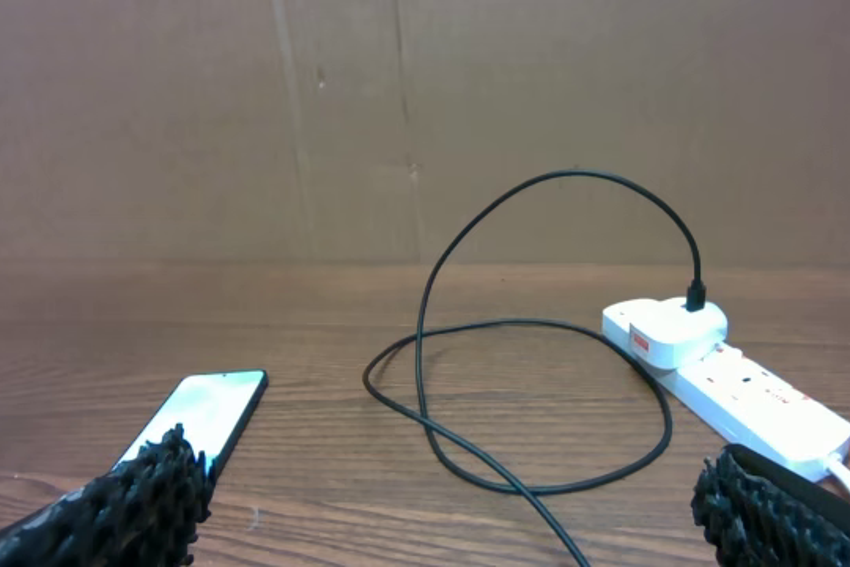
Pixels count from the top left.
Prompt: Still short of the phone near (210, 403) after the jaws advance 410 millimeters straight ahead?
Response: no

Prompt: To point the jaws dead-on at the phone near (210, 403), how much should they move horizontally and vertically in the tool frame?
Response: 0.205 meters left, 0.185 meters down.

